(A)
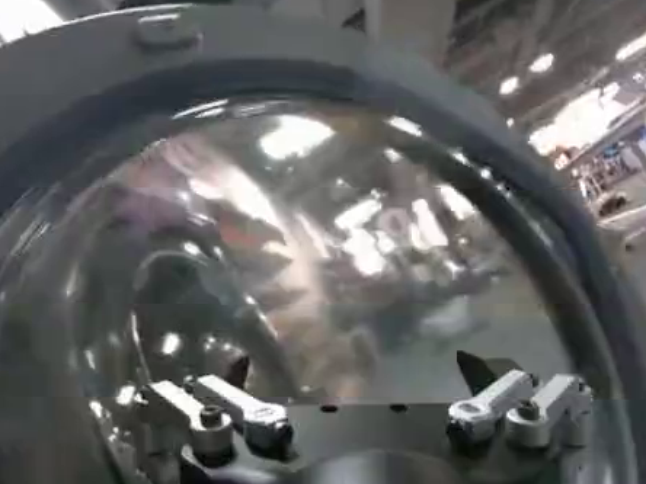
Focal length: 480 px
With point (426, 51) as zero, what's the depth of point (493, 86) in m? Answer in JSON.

{"result_m": 1.72}

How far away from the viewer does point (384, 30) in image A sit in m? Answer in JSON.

{"result_m": 5.12}

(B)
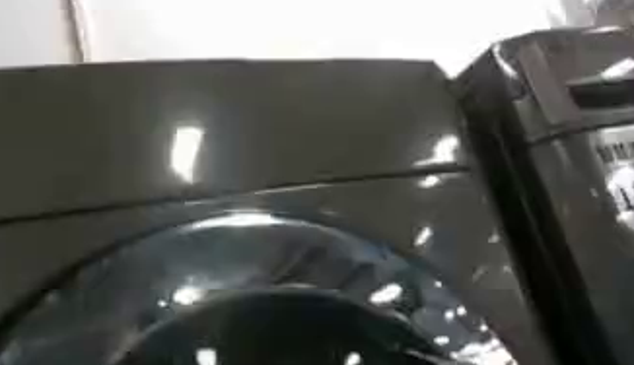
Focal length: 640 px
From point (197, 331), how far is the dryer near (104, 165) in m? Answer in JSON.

{"result_m": 0.15}

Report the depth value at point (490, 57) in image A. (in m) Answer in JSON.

{"result_m": 7.41}

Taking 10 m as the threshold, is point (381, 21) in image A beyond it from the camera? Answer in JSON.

{"result": false}

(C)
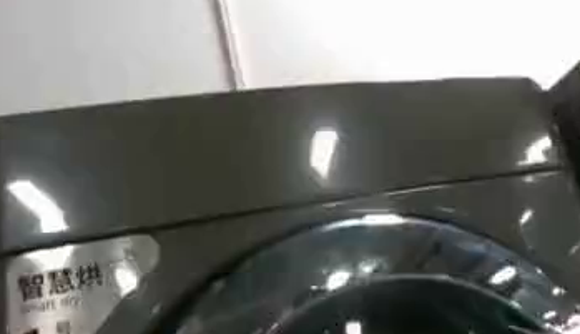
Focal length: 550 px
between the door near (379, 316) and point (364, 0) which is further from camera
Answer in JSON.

{"result": "point (364, 0)"}

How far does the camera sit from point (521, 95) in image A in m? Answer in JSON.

{"result_m": 7.31}

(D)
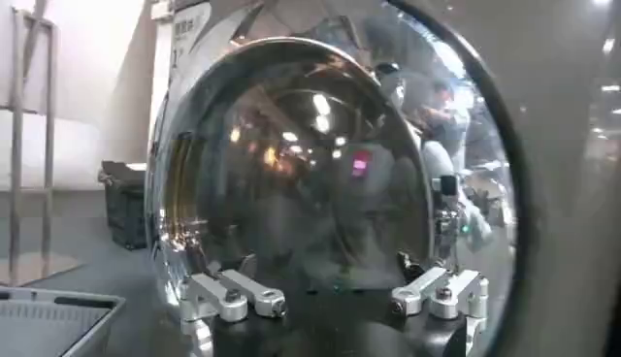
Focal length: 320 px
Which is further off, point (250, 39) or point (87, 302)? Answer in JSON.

{"result": "point (87, 302)"}

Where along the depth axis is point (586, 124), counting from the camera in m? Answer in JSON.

{"result_m": 0.26}

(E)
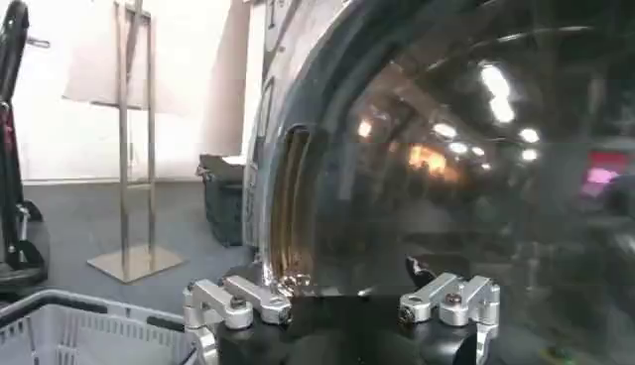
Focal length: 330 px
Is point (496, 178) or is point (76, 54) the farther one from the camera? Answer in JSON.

{"result": "point (76, 54)"}

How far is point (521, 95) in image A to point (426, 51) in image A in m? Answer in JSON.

{"result_m": 2.33}

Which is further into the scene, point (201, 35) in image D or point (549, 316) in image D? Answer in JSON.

{"result": "point (201, 35) in image D"}

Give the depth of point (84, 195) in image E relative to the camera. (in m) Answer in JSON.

{"result_m": 2.33}

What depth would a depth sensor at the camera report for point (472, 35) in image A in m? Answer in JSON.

{"result_m": 6.75}

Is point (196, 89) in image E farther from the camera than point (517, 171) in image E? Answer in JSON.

{"result": true}

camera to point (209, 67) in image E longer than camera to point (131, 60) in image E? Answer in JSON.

{"result": true}

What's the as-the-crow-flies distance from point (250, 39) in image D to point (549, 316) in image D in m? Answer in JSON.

{"result_m": 0.43}

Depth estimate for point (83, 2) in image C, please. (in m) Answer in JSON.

{"result_m": 1.43}

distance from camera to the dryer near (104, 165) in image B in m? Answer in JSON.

{"result_m": 0.49}

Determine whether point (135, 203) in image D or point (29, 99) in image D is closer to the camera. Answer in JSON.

{"result": "point (29, 99) in image D"}

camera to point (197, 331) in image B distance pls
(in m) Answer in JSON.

{"result_m": 0.46}

